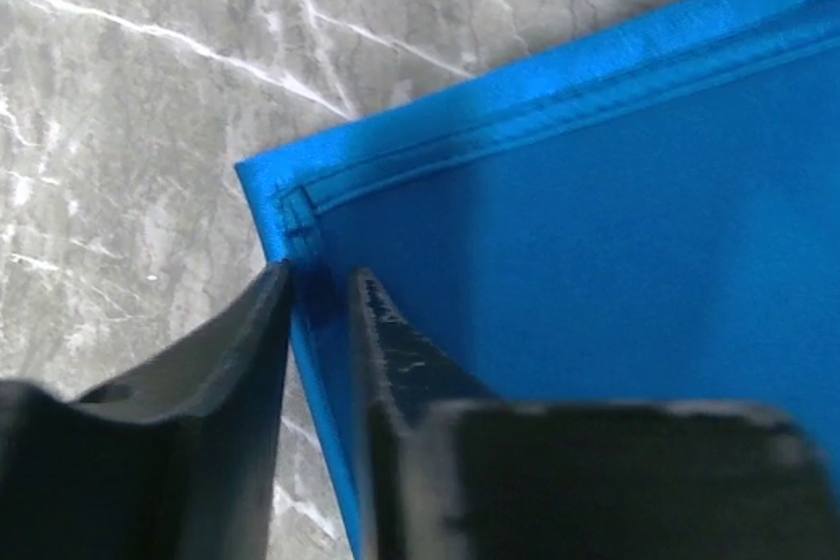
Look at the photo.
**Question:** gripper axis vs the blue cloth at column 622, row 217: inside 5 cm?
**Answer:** No

